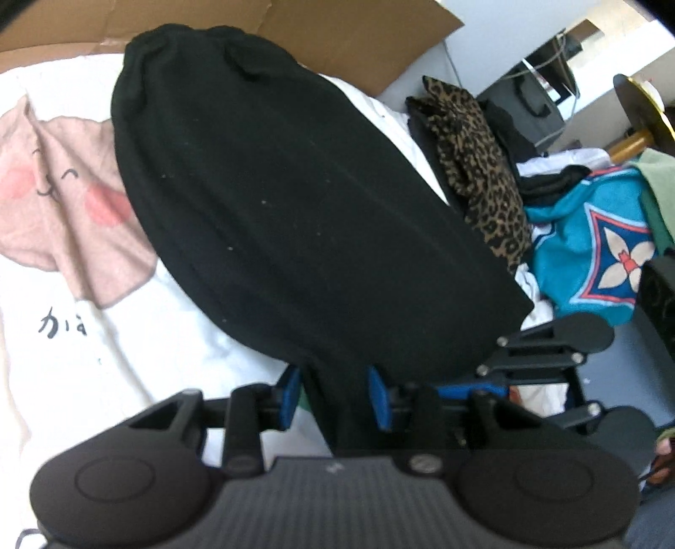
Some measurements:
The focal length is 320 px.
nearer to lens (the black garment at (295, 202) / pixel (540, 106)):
the black garment at (295, 202)
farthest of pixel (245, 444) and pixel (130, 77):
pixel (130, 77)
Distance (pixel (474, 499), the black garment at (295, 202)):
22.5 cm
